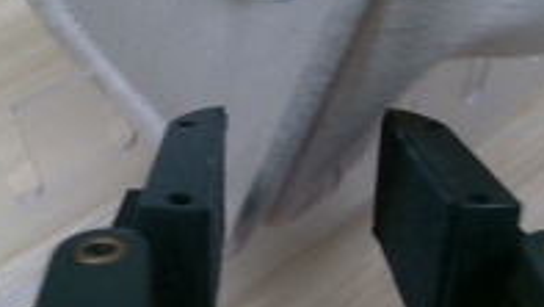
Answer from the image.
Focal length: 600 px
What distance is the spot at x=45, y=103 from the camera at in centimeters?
around 19.1 cm
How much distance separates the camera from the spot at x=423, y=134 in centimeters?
around 10.3 cm
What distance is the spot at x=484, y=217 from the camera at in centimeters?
around 8.0 cm
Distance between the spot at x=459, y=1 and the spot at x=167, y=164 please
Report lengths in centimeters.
around 5.7 cm
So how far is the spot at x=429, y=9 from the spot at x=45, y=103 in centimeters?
around 13.2 cm
